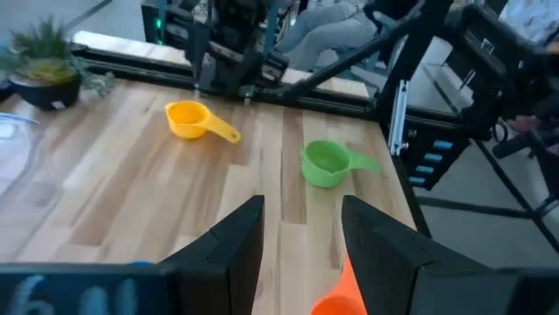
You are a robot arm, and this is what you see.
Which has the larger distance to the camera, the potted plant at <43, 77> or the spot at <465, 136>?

the spot at <465, 136>

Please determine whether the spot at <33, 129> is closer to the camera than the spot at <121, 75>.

yes

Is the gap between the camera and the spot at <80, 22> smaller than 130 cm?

no

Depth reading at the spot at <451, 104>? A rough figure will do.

268 cm

